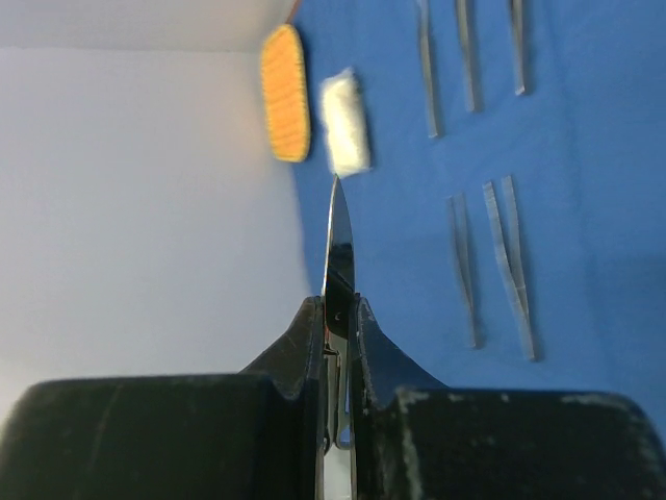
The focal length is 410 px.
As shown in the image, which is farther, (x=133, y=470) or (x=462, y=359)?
(x=462, y=359)

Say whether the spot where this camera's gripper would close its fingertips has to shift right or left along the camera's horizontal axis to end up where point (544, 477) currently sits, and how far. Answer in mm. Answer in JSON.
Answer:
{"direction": "right", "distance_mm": 16}

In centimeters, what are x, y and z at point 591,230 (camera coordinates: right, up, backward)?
(15.1, 1.6, -24.5)

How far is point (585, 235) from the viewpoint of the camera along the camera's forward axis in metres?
0.250

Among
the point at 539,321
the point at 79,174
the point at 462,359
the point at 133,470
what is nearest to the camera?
the point at 133,470

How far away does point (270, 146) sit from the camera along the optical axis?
0.774 meters

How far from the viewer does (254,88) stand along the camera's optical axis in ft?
2.505

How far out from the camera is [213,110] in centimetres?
73.5

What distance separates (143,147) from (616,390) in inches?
28.40

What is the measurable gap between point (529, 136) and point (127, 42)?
0.671 metres

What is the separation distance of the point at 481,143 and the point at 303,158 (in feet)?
1.234

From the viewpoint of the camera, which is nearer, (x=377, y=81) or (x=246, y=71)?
(x=377, y=81)

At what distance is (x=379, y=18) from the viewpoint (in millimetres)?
409

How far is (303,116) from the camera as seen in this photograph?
23.81 inches

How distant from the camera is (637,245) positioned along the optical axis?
0.223 metres

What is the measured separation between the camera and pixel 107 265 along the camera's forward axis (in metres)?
0.668

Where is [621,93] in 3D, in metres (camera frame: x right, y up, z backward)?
(0.150, 0.087, -0.216)

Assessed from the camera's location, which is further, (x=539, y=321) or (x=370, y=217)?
(x=370, y=217)

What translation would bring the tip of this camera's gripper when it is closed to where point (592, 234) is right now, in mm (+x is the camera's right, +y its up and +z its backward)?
(153, 31, -96)

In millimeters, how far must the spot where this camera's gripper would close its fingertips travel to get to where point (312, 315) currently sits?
28

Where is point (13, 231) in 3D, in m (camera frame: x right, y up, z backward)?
(-0.502, 0.038, -0.618)

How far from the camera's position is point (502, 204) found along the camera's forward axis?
0.307 m

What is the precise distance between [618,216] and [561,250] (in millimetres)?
44

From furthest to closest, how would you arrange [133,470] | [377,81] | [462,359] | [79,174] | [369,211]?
1. [79,174]
2. [369,211]
3. [377,81]
4. [462,359]
5. [133,470]

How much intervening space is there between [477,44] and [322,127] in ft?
1.036

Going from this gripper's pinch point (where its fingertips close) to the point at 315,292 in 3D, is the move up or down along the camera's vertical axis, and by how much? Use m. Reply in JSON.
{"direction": "down", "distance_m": 0.048}

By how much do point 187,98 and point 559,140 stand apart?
0.650 meters
